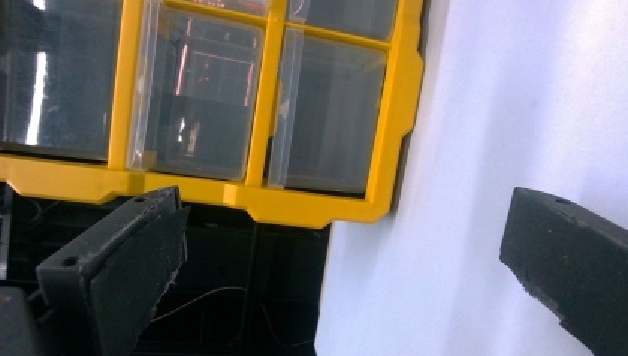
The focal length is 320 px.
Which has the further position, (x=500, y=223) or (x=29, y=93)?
(x=29, y=93)

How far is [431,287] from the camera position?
7.90 inches

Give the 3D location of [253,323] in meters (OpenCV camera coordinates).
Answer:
(-0.213, 0.513, 1.135)

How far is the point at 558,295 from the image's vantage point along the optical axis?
0.08 m

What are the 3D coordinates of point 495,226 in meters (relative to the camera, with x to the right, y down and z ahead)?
(0.087, 0.023, 0.155)

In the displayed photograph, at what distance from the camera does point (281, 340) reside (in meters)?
1.16

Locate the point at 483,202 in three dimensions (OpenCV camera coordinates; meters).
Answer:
(0.087, 0.013, 0.165)

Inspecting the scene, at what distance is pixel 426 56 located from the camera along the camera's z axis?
0.801 feet

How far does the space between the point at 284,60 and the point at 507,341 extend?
20.8 cm

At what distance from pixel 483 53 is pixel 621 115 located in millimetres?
89

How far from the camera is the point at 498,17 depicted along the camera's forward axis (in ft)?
0.56

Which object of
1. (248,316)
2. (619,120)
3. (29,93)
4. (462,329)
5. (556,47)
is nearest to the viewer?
(619,120)

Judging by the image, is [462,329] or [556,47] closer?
[556,47]

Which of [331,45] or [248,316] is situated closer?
[331,45]

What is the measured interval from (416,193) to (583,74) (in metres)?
0.13

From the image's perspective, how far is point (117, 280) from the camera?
6.1 cm

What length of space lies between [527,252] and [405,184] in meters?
0.17

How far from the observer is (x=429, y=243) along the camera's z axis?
0.21 m

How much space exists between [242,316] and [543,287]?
3.875 ft

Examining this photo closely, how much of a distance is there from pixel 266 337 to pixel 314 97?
1.11 m

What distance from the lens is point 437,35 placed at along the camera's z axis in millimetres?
234

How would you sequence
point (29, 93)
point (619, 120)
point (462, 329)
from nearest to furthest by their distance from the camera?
1. point (619, 120)
2. point (462, 329)
3. point (29, 93)

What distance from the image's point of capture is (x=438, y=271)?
196mm
